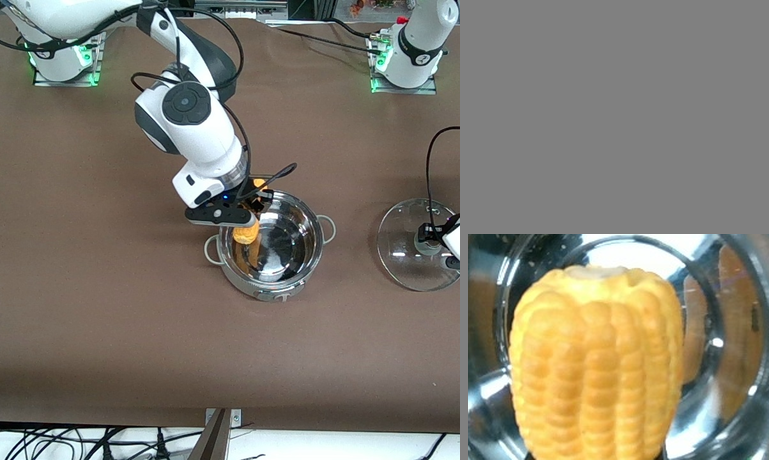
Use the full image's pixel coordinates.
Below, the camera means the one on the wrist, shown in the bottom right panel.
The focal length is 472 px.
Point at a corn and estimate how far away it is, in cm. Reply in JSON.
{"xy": [598, 374], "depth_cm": 11.6}
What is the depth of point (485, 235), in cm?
28.0
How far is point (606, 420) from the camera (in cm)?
12.0
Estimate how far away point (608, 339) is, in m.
0.12
